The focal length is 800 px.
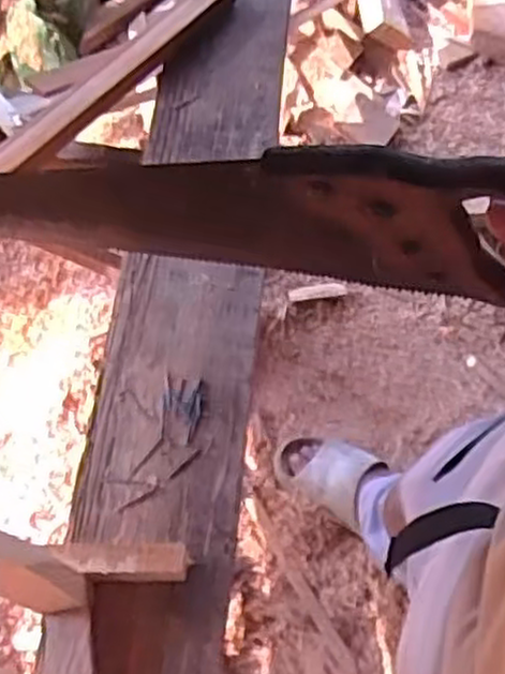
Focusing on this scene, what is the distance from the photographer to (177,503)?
0.771m

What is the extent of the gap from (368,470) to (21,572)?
77.5 cm

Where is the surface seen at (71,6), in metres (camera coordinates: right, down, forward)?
(-0.380, -0.696, 1.627)

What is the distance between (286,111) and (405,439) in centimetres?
71.1

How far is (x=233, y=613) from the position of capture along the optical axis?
4.261 feet

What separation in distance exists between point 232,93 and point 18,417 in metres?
0.634

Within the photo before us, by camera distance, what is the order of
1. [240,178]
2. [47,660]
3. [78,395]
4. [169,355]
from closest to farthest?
[240,178] < [47,660] < [169,355] < [78,395]

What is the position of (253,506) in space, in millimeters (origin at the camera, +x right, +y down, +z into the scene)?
(6, 273, 1399)

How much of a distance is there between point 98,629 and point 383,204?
502 mm

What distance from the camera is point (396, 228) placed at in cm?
37.5

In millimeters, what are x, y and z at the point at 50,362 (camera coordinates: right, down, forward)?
(-322, 33, 1338)

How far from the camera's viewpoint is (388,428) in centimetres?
147.6

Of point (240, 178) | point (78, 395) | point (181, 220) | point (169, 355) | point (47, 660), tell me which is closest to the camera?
point (240, 178)

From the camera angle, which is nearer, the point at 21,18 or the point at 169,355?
the point at 169,355

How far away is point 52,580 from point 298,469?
74.8 cm

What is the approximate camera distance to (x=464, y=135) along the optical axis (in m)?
1.711

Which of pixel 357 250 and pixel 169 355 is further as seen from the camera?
pixel 169 355

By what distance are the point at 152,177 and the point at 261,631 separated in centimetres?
108.1

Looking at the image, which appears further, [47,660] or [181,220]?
[47,660]

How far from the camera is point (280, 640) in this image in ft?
4.374

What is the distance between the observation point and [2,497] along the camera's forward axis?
1.262m

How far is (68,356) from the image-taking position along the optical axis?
1341mm

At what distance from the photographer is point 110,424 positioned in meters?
0.808
